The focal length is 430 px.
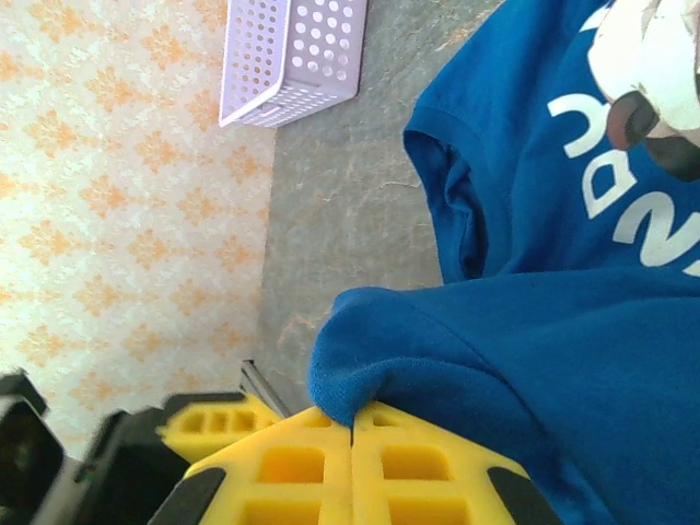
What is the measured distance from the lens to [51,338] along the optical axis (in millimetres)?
579

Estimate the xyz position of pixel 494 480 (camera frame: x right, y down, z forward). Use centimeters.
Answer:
(2.0, 3.1, 6.0)

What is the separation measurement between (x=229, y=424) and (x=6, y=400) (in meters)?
0.083

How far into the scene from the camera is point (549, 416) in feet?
0.313

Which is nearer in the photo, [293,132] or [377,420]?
[377,420]

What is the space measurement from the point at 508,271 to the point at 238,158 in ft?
1.786

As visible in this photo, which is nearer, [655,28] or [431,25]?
[655,28]

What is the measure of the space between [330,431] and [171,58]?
659 millimetres

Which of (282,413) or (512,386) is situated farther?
(282,413)

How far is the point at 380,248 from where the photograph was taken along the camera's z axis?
37.4 centimetres

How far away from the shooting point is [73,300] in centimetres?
58.5

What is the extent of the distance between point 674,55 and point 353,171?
0.945 ft

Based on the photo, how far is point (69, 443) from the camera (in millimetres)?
610

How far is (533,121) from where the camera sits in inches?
8.16

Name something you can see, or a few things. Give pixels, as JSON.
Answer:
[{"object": "blue cloth", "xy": [361, 362]}]

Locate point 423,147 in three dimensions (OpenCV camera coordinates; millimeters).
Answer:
(44, -72, 274)

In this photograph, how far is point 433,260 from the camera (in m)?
0.312

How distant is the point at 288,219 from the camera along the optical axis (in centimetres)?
56.8
